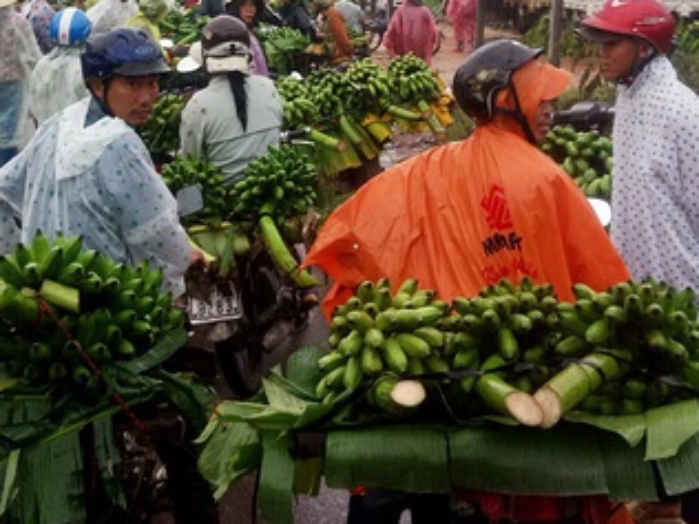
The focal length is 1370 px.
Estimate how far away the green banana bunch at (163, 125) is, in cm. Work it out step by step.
Edge pixels: (173, 93), (160, 165)
True size ≈ 41.3 cm
Size in pixels = √((173 − 160)² + (165 − 93)²) = 73 px
Depth = focal length × true size ÷ size in pixels = 1370 × 41.3 ÷ 73 = 775.1 cm
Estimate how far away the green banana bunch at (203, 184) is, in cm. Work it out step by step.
Edge pixels: (167, 186), (232, 187)
True size ≈ 30.2 cm
Size in pixels = √((232 − 167)² + (187 − 186)²) = 65 px
Depth = focal length × true size ÷ size in pixels = 1370 × 30.2 ÷ 65 = 636.5 cm
